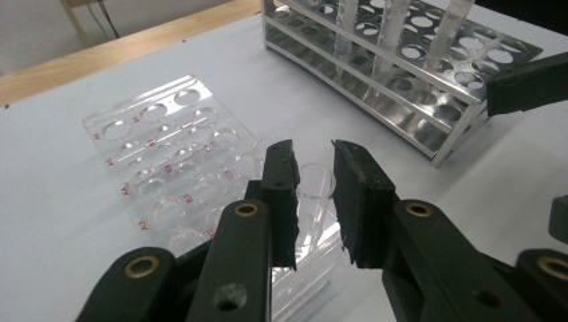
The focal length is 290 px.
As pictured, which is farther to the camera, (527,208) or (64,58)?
(64,58)

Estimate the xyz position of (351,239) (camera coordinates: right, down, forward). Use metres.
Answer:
(0.020, 0.023, 0.086)

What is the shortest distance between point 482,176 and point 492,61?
3.62 inches

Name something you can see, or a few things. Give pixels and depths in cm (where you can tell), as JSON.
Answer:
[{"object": "clear tube", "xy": [315, 183]}, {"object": "plastic rack", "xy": [144, 144], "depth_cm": 17.0}]

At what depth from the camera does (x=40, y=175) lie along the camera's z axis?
0.790 feet

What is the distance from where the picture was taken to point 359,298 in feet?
0.60

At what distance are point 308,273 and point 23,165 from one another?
26.8cm

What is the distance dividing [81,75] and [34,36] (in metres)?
2.00

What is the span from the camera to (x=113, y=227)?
21.2 centimetres

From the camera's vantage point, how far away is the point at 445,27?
0.784 feet

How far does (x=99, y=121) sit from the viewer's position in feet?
0.59

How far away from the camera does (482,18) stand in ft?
1.36

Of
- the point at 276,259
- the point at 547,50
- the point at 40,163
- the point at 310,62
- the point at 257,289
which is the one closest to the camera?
the point at 257,289

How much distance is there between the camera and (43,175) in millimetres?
241

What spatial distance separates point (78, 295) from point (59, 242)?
4.6 centimetres

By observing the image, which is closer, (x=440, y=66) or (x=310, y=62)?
(x=440, y=66)

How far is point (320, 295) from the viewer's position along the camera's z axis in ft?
0.60

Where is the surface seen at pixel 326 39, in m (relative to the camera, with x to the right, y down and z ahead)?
(0.042, -0.121, 0.290)
